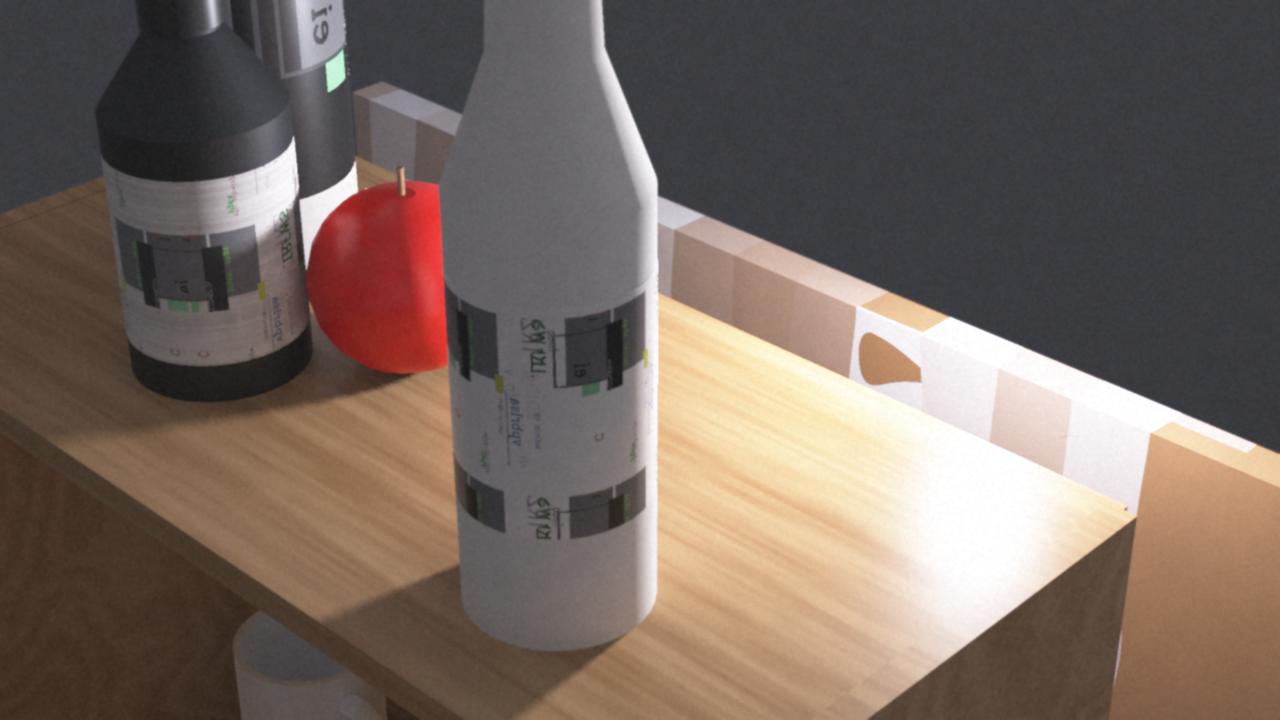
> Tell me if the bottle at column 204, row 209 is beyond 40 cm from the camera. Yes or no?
yes
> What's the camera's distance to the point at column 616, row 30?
420.5 cm
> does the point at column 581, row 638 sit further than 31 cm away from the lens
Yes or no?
yes
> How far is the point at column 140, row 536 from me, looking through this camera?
97.9 cm
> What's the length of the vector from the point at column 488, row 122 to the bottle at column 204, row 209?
18.8 cm
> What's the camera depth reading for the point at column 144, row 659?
100.8 cm
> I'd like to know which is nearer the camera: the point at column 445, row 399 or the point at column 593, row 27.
the point at column 593, row 27
